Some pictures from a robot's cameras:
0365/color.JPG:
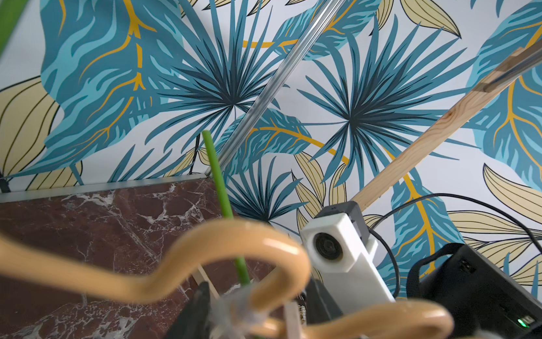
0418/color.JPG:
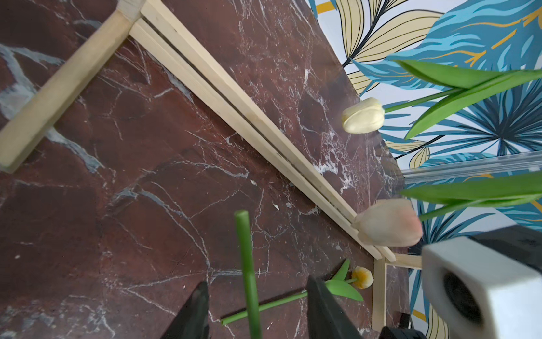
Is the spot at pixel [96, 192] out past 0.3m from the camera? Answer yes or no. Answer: No
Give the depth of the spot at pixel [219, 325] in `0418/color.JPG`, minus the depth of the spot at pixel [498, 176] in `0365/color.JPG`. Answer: -0.310m
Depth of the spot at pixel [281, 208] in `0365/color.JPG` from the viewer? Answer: About 0.752m
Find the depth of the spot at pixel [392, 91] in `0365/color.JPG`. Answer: About 0.600m
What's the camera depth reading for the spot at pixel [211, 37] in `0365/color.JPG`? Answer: About 0.454m
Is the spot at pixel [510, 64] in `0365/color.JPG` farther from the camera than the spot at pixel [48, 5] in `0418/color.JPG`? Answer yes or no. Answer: Yes
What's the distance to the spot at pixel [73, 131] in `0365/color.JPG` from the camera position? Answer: About 0.375m
